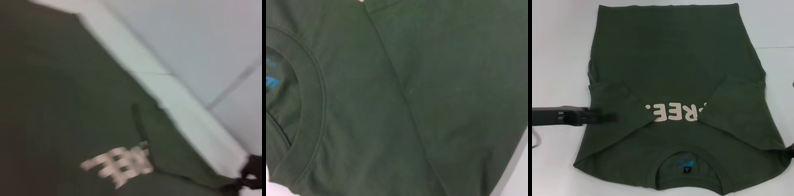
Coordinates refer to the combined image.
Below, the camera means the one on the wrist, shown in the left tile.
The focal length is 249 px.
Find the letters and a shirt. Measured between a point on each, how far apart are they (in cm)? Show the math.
Letters: at (119, 163), depth ≈ 39.6 cm
Shirt: at (61, 102), depth ≈ 41.6 cm
Difference in the image plane ≈ 13.7 cm
Depth difference = 41.6 - 39.6 = 2.0 cm
Distance = √(difference in the image plane² + depth difference²) = √(13.7² + 2.0²) = 13.8 cm
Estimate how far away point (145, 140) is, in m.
0.489
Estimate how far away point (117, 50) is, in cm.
78.9
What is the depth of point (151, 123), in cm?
55.4
